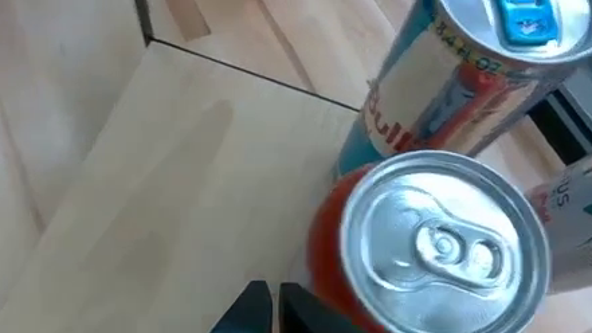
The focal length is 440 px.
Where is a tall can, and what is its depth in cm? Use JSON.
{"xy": [427, 247], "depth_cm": 11.2}
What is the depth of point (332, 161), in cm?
25.4
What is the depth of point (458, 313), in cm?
10.7
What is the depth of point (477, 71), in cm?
12.5
